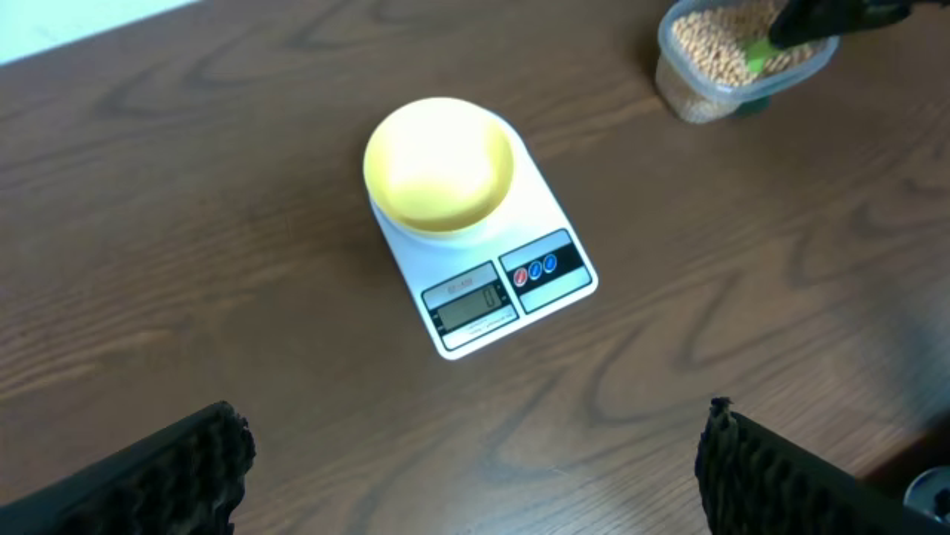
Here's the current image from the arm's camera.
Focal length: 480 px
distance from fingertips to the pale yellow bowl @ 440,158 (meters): 0.35
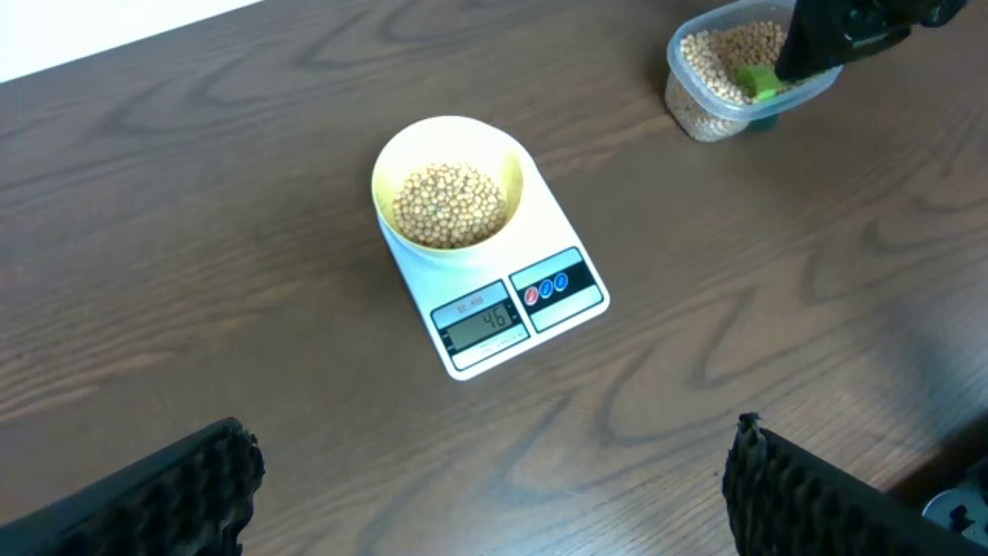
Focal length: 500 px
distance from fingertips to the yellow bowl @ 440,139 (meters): 0.36
